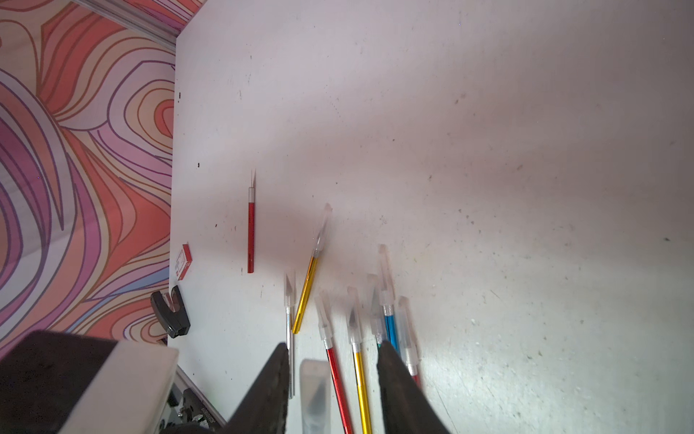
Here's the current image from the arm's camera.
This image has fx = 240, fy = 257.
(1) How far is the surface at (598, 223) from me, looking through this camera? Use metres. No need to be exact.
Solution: Its depth is about 0.14 m.
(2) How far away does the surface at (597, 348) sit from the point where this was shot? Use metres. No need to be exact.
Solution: About 0.14 m.
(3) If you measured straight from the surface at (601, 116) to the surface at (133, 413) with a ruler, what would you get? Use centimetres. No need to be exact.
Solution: About 25 cm, straight-line.
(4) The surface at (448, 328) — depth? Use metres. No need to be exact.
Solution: Around 0.19 m.
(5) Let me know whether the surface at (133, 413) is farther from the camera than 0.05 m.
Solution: yes
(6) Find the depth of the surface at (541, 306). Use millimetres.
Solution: 152 mm or so.
